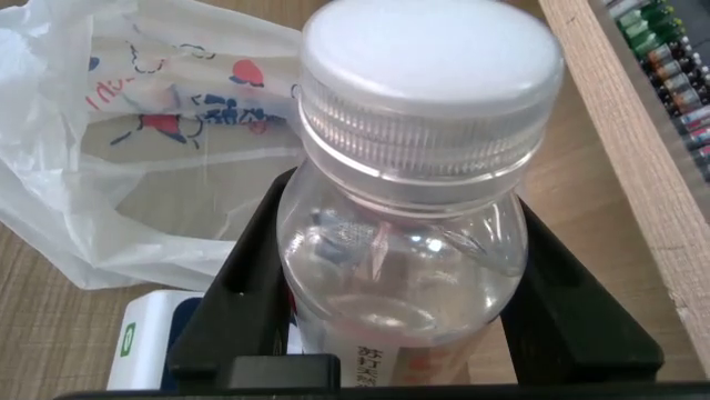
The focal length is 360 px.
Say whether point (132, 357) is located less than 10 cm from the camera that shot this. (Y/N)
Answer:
N
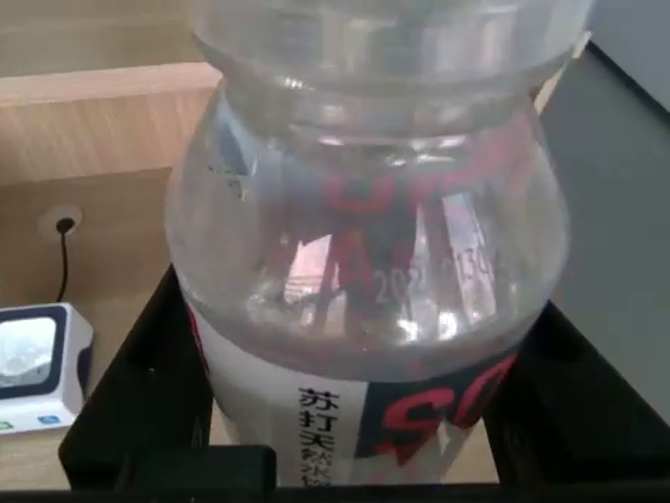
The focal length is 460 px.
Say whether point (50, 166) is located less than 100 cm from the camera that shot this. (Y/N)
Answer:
Y
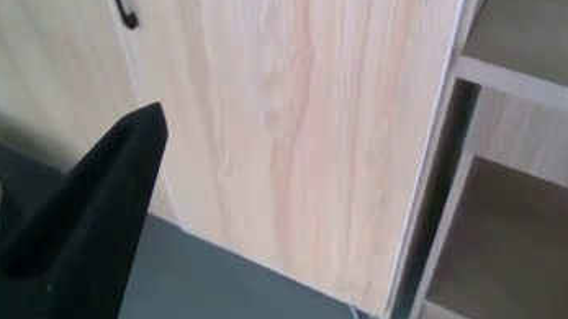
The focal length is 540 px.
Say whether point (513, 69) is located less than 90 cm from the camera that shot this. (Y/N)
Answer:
Y
